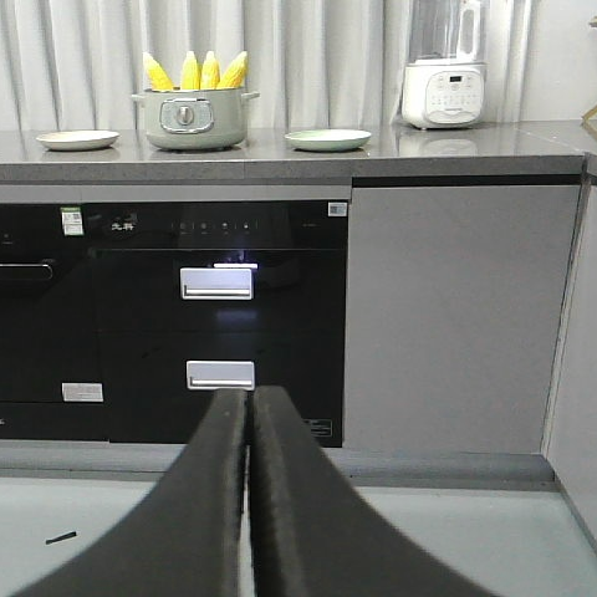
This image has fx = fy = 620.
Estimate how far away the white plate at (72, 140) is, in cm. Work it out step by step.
Physical span ≈ 18.4 cm
Opposite edges: (36, 140), (115, 140)
Span in the image = 115 - 36 = 79 px
Distance from the camera = focal length × physical span / span in the image = 620 × 18.4 / 79 = 144.4 cm
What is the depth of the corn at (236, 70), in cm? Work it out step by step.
Physical span ≈ 8.9 cm
Opposite edges: (226, 87), (247, 55)
Span in the image = √((247 - 226)² + (87 - 55)²) = 38 px
Distance from the camera = focal length × physical span / span in the image = 620 × 8.9 / 38 = 145.2 cm
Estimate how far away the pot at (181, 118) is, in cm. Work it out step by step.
Physical span ≈ 22.9 cm
Opposite edges: (145, 119), (245, 118)
Span in the image = √((245 - 145)² + (119 - 118)²) = 100 px
Distance from the camera = focal length × physical span / span in the image = 620 × 22.9 / 100 = 142.0 cm
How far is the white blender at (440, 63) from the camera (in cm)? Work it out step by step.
Physical span ≈ 18.9 cm
Opposite edges: (408, 63), (484, 65)
Span in the image = √((484 - 408)² + (65 - 63)²) = 76 px
Distance from the camera = focal length × physical span / span in the image = 620 × 18.9 / 76 = 154.2 cm
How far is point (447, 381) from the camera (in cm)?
143.5
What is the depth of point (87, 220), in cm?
136.7
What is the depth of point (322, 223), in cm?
132.6
